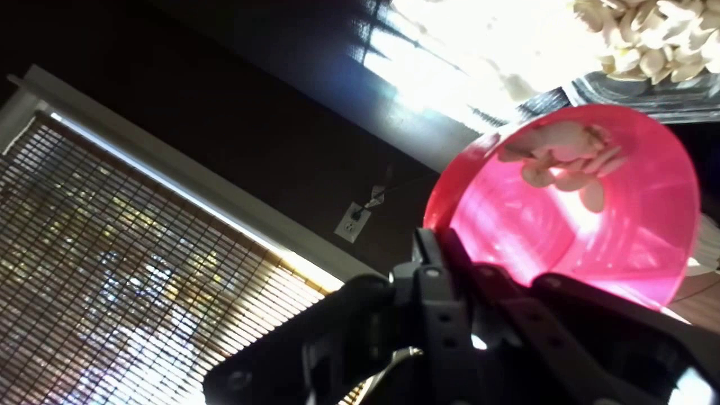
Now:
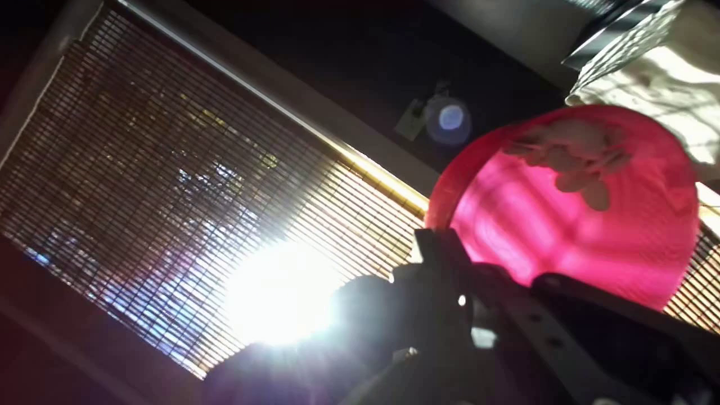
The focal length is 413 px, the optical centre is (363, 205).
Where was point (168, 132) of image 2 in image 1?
[95, 245]
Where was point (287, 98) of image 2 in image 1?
[226, 206]
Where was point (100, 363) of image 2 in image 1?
out of view
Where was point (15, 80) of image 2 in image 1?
out of view
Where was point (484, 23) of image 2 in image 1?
[409, 144]
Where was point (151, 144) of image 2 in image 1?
[75, 258]
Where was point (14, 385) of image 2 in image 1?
out of view
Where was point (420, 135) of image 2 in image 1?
[360, 237]
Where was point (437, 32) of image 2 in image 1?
[370, 143]
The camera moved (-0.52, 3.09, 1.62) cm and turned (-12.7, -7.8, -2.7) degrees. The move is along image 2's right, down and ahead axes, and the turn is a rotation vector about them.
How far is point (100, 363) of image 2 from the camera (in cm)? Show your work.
Match in image 1: out of view, so can't triangulate
Estimated depth ≈ 126.0 cm
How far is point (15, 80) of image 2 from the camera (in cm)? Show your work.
Match in image 1: out of view, so can't triangulate
Estimated depth ≈ 135.5 cm
